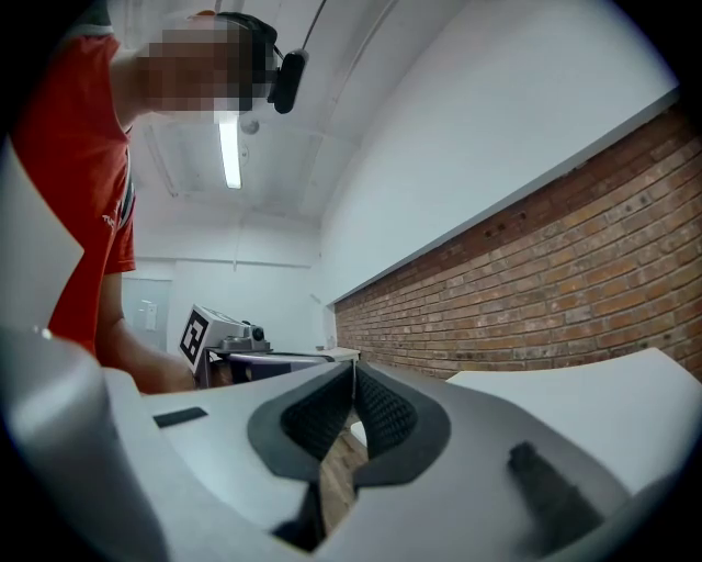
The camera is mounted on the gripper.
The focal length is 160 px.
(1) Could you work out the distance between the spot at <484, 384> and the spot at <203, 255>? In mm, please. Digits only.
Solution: 3489
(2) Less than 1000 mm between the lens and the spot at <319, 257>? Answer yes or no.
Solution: No
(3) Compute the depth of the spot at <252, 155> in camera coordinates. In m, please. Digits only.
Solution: 1.81
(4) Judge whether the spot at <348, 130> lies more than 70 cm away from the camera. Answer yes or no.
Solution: Yes
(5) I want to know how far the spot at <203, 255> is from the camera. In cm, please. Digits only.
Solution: 215
